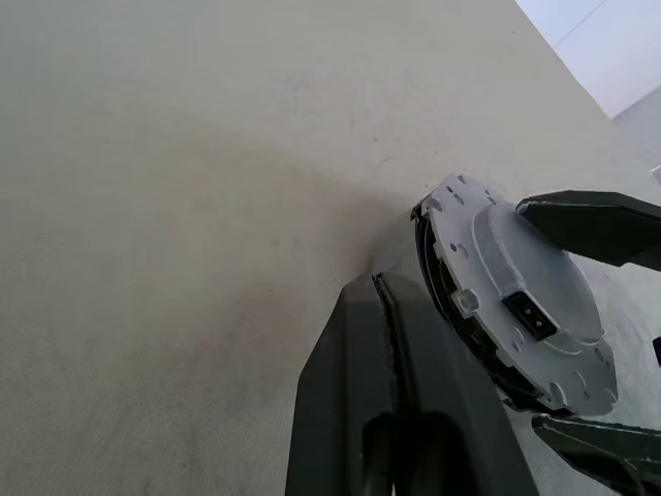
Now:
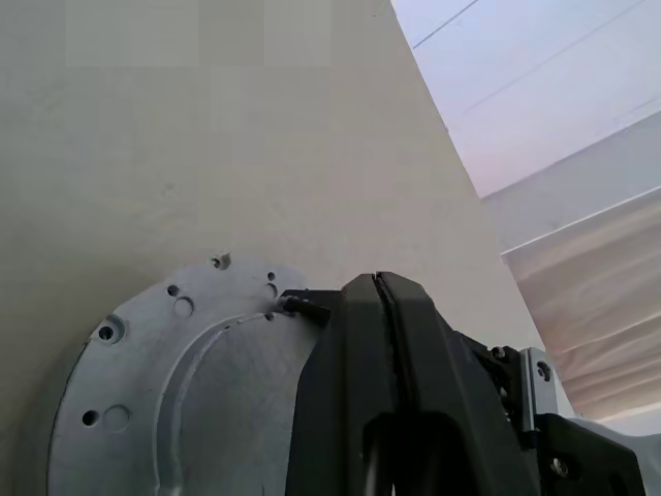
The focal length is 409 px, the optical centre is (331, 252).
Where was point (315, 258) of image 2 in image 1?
[498, 183]
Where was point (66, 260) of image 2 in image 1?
[347, 194]
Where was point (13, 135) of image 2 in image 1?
[289, 111]
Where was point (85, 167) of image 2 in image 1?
[332, 128]
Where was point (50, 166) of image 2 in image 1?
[314, 130]
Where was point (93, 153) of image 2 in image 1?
[332, 116]
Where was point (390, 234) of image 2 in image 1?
[549, 157]
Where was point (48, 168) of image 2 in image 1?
[313, 131]
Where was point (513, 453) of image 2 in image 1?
on the gripper
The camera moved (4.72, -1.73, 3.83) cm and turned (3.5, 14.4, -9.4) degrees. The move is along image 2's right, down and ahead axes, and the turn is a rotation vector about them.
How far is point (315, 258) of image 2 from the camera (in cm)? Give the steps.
In image 1: (498, 183)
Lens distortion: small
Without the rotation = (498, 183) rotated by (-3.5, -14.4, 9.4) degrees = (393, 230)
Parallax in x = 393 - 315 = 78 px
Pixels from centre = 393 - 331 = 62 px
Depth = (focal length · move right - pixels from centre · move ahead) / parallax = (409 · 4.72 - 62 · 3.83) / 78 = (1930.48 - 237.46) / 78 = 1693.02 / 78 = 21.7 cm
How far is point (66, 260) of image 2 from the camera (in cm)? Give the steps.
In image 1: (347, 194)
Lens distortion: small
Without the rotation = (347, 194) rotated by (-3.5, -14.4, 9.4) degrees = (251, 213)
Parallax in x = 251 - 66 = 185 px
Pixels from centre = 251 - 331 = -80 px
Depth = (focal length · move right - pixels from centre · move ahead) / parallax = (409 · 4.72 - (-80) · 3.83) / 185 = (1930.48 - (-306.4)) / 185 = 2236.88 / 185 = 12.1 cm
